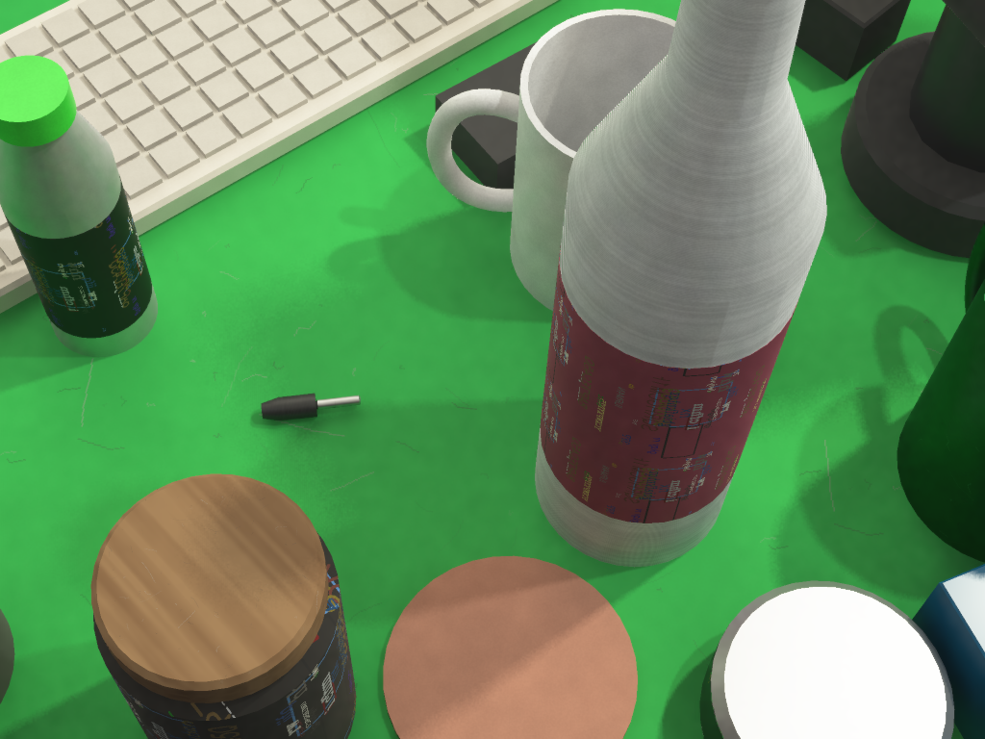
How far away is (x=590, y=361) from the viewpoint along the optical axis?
46.6 cm

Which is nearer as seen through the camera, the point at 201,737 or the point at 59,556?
the point at 201,737

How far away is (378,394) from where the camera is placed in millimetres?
611

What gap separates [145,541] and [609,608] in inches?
7.64

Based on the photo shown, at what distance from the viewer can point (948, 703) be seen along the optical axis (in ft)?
1.692

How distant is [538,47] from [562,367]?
0.486ft

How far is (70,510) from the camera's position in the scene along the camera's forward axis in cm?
58.1

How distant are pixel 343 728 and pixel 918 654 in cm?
20.3

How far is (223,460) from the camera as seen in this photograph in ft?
1.948

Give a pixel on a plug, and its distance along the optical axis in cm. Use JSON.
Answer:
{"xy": [302, 406], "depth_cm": 59.7}

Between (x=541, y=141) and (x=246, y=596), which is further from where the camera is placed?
(x=541, y=141)

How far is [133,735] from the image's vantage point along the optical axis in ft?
1.759

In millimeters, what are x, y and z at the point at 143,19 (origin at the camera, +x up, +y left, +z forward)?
(163, 162, 691)

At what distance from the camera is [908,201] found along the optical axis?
63.7 centimetres

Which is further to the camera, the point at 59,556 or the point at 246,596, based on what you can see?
the point at 59,556

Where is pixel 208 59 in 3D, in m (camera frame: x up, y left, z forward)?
(0.142, 0.130, 0.680)

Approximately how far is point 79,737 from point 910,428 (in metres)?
0.336

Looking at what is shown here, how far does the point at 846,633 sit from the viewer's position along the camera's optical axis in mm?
526
